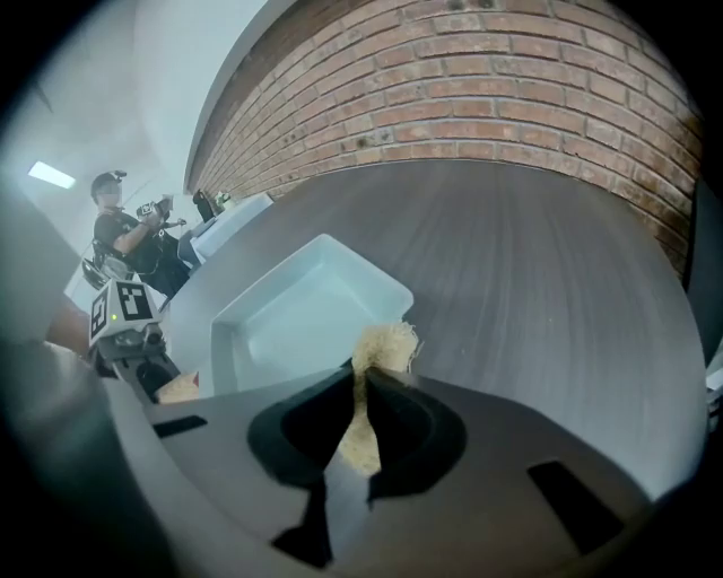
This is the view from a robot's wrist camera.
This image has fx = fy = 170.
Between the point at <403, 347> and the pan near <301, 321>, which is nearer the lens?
the point at <403, 347>
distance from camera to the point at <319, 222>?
34.2 cm
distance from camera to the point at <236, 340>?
20.0 cm
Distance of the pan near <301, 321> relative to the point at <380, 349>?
11.3 cm
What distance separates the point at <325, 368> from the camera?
14.6 cm
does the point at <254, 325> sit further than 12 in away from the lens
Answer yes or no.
no
